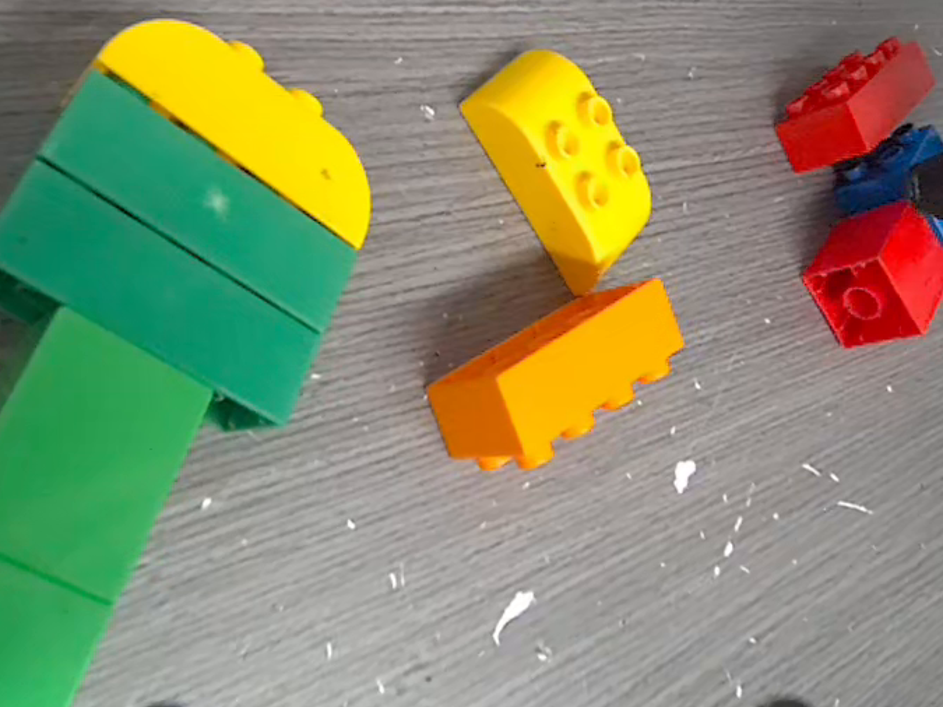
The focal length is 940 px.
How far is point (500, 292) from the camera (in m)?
0.26
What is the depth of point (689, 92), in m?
0.33
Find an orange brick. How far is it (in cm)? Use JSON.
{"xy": [520, 400], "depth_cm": 21.8}
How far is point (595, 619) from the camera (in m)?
0.26
